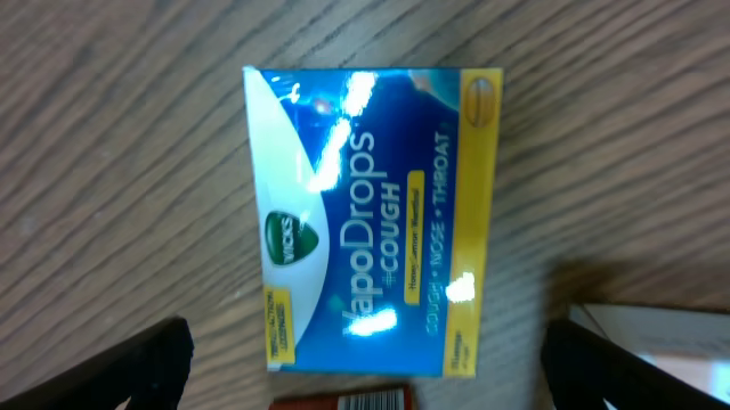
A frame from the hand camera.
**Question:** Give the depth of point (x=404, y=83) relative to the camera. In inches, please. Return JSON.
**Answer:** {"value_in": 4.5}

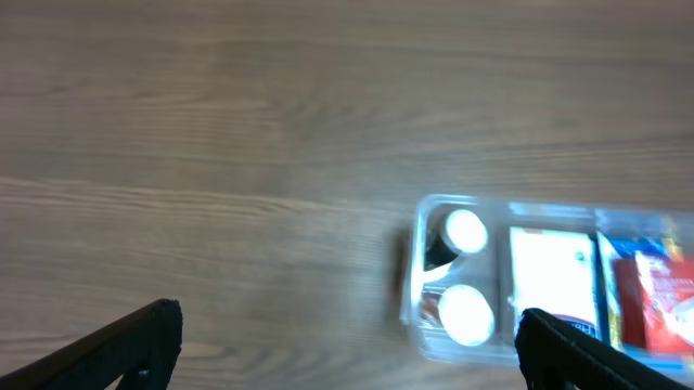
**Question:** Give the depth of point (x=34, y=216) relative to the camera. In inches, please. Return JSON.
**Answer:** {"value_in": 15.3}

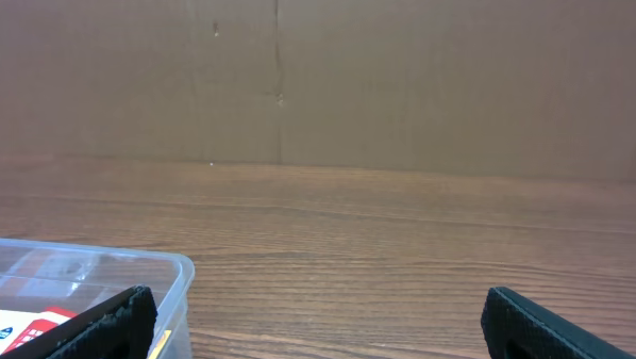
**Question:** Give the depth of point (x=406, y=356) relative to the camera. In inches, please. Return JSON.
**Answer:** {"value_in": 11.4}

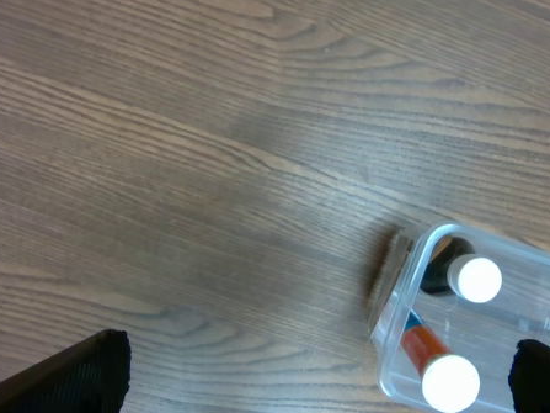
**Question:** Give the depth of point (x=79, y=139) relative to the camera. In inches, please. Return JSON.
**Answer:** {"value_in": 14.3}

